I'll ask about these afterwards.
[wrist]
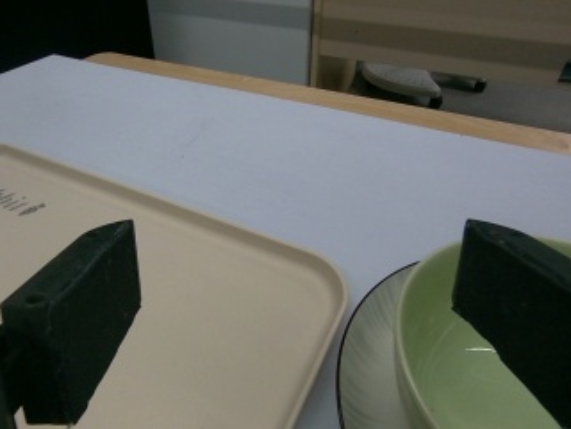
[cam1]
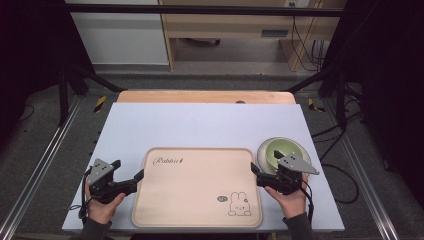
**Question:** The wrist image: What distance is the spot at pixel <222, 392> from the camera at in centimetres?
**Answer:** 18.8 centimetres

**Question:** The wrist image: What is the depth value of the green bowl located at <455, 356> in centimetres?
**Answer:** 18.9 centimetres

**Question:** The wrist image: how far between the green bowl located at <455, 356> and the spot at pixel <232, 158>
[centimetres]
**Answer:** 24.4 centimetres

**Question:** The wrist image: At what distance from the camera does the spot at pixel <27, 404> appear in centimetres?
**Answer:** 6.2 centimetres

